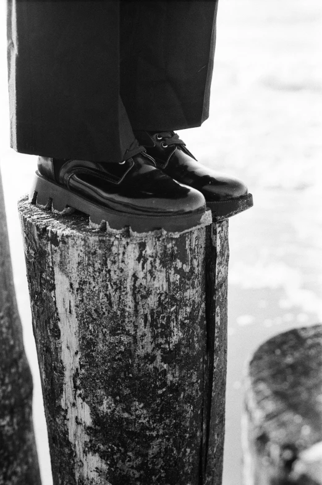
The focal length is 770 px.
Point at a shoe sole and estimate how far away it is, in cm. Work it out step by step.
Location: (108, 215)
Edge pixels: (29, 194), (209, 222)
Span in the image = sqrt((209 - 29)**2 + (222 - 194)**2) = 182 px
Actual span ~ 27.0 cm
Distance from the camera = focal length * actual span / span in the image = 770 * 27.0 / 182 = 114.2 cm
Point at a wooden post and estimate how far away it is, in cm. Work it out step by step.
Location: (130, 349)
Edge pixels: (83, 216), (155, 482)
Span in the image = sqrt((155 - 83)**2 + (482 - 216)**2) = 276 px
Actual span ~ 41.0 cm
Distance from the camera = focal length * actual span / span in the image = 770 * 41.0 / 276 = 114.4 cm
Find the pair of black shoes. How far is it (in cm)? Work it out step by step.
Location: (141, 187)
Edge pixels: (34, 183), (251, 194)
Span in the image = sqrt((251 - 34)**2 + (194 - 183)**2) = 217 px
Actual span ~ 33.4 cm
Distance from the camera = focal length * actual span / span in the image = 770 * 33.4 / 217 = 118.5 cm
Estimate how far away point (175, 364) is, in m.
1.141
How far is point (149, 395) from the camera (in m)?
1.139
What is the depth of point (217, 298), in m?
1.184
